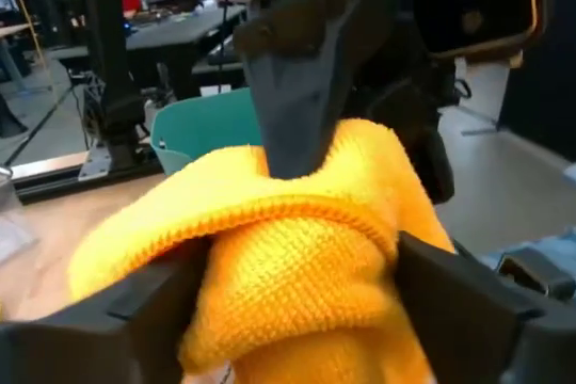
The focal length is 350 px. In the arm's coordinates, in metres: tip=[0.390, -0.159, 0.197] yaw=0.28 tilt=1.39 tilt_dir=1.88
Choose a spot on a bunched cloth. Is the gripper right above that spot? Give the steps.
Bunched cloth: pixel (299, 245)
Spot straight below the gripper: (301, 255)
Error right in the image ≈ 0.000 m
Error up in the image ≈ -0.022 m, ignoring height (the point only appears above the landing spot because of the viewpoint)
Image right, in the arm's axes = (cos(yaw), sin(yaw)) = (cos(0.28), sin(0.28)) = (0.961, 0.276)
Image up, in the arm's axes = (-sin(yaw), cos(yaw)) = (-0.276, 0.961)
Move = error right × image right + error up × image up = 0.000 × (0.961, 0.276) + (-0.022) × (-0.276, 0.961) = (0.006, -0.021) m
Goal = tip + move = (0.390, -0.159) + (0.006, -0.021) = (0.396, -0.180) m
Length of the move = √(0.006² + (-0.021)²) = 0.022 m
Lined up (within 0.02 m)? 0.022 ≥ 0.02, so no
